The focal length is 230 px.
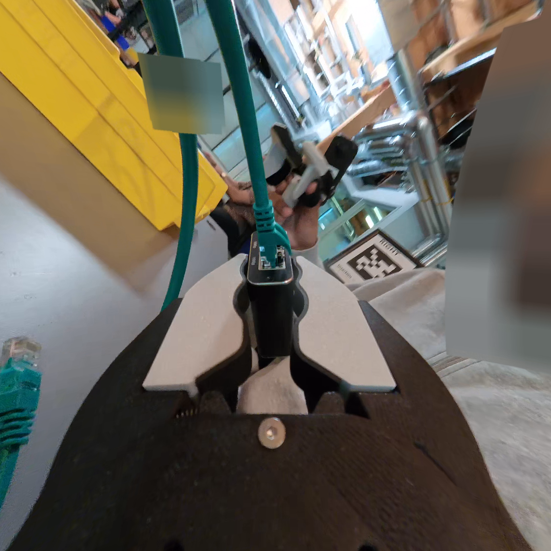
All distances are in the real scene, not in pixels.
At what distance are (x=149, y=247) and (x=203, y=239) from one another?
20.0cm

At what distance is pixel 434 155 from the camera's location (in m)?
2.269

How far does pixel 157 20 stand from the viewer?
0.056 m

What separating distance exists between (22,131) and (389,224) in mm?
3433

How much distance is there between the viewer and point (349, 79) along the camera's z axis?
3.373m

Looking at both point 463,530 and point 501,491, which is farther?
point 501,491

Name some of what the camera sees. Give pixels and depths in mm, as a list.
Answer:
- black switch [269,310]: 110 mm
- loose green plug [17,387]: 98 mm

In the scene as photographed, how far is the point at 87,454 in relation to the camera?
0.165ft

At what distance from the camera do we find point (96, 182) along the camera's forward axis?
262 mm

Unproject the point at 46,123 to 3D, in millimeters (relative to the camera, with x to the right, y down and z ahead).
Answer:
(-252, -167, 254)

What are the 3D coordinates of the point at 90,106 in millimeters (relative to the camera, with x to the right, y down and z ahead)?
(-203, -186, 254)

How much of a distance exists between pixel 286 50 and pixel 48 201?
5.292m

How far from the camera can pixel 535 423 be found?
0.179 metres

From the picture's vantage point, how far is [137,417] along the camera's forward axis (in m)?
0.056

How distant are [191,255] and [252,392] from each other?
217 millimetres

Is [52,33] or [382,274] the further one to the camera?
[382,274]

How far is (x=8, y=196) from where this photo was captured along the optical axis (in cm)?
15.4

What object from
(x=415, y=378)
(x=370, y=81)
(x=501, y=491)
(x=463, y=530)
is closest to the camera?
(x=463, y=530)
